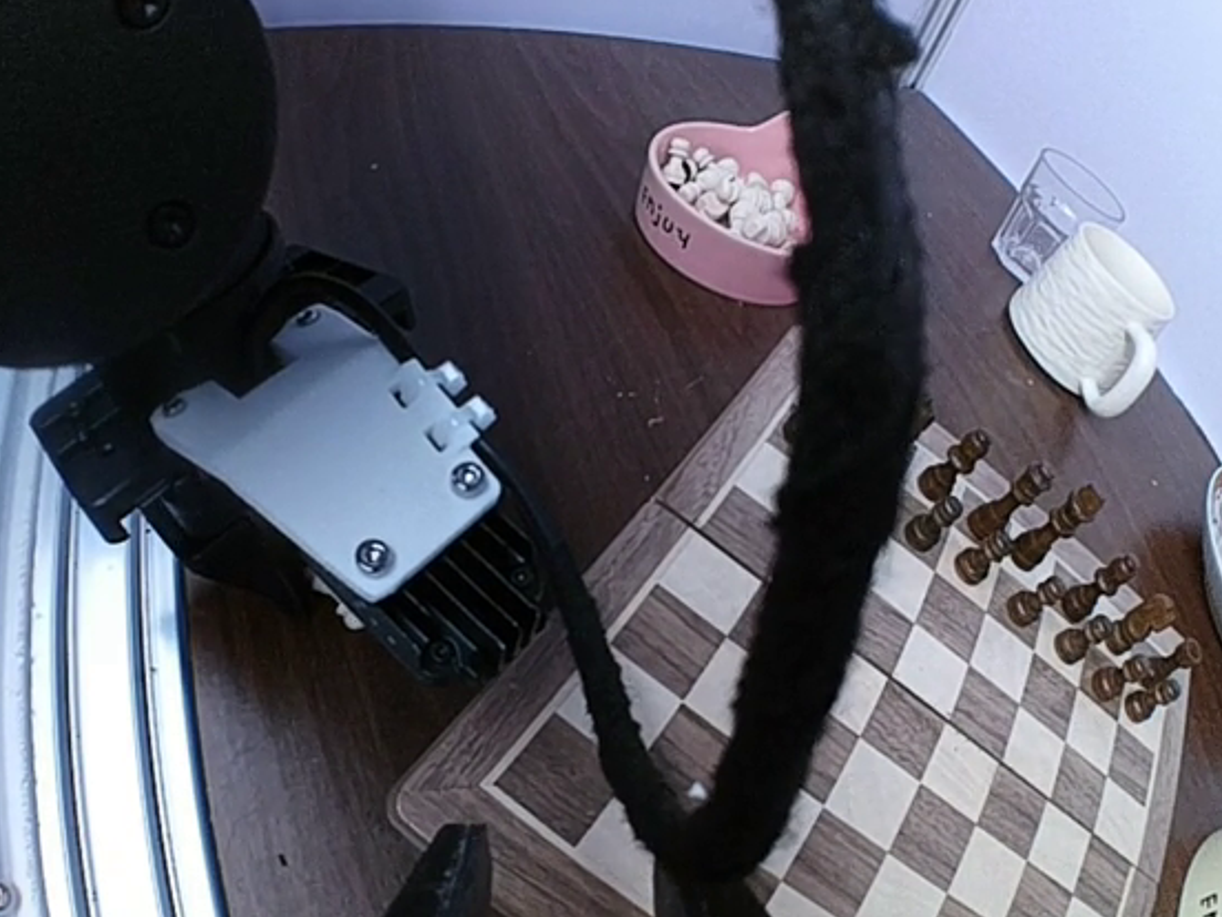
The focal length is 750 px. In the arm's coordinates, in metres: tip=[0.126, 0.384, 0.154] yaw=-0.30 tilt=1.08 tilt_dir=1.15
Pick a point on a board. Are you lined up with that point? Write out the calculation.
Board: pixel (972, 842)
Spot straight below the gripper: (475, 905)
Offset right in the image: about 0.175 m
Offset up in the image: about 0.008 m
Image right, in the arm's axes = (cos(yaw), sin(yaw)) = (cos(-0.30), sin(-0.30)) = (0.955, -0.296)
Image up, in the arm's axes = (-sin(yaw), cos(yaw)) = (0.296, 0.955)
Move = offset right * image right + offset up * image up = 0.175 * (0.955, -0.296) + 0.008 * (0.296, 0.955) = (0.169, -0.044) m
New position = tip + move = (0.126, 0.384) + (0.169, -0.044) = (0.295, 0.340) m
Length of the move = sqrt(0.169^2 + (-0.044)^2) = 0.175 m
Lined up (within 0.02 m)? 0.175 >= 0.02, so no
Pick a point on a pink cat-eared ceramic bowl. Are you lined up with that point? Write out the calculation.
Pink cat-eared ceramic bowl: pixel (744, 271)
Spot straight below the gripper: (475, 905)
Offset right in the image: about 0.121 m
Offset up in the image: about 0.291 m
Image right, in the arm's axes = (cos(yaw), sin(yaw)) = (cos(-0.30), sin(-0.30)) = (0.955, -0.296)
Image up, in the arm's axes = (-sin(yaw), cos(yaw)) = (0.296, 0.955)
Move = offset right * image right + offset up * image up = 0.121 * (0.955, -0.296) + 0.291 * (0.296, 0.955) = (0.202, 0.242) m
New position = tip + move = (0.126, 0.384) + (0.202, 0.242) = (0.328, 0.626) m
Length of the move = sqrt(0.202^2 + 0.242^2) = 0.315 m
Lined up (within 0.02 m)? 0.315 >= 0.02, so no
